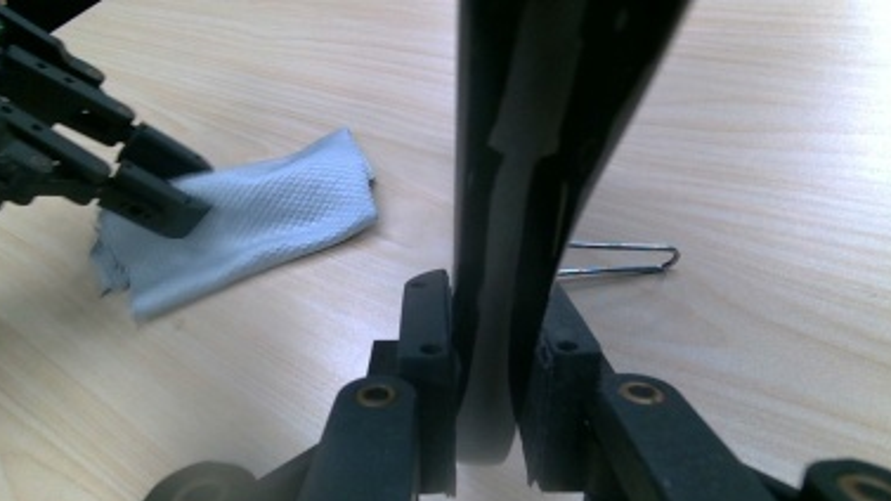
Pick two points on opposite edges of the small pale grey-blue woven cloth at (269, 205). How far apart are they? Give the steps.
Real size ≈ 14.5 cm
Edge pixels: (99, 274), (369, 166)
Size in pixels = √((369 - 99)² + (274 - 166)²) = 291 px
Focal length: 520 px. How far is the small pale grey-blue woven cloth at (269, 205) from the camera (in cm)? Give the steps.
Depth = focal length · real size / size in pixels = 520 · 14.5 / 291 = 25.9 cm
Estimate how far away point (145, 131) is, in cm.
23.3
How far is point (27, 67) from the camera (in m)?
0.203
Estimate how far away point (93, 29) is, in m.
0.460
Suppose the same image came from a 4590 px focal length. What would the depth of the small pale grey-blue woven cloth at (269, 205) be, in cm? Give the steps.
Depth = focal length · real size / size in pixels = 4590 · 14.5 / 291 = 228.7 cm
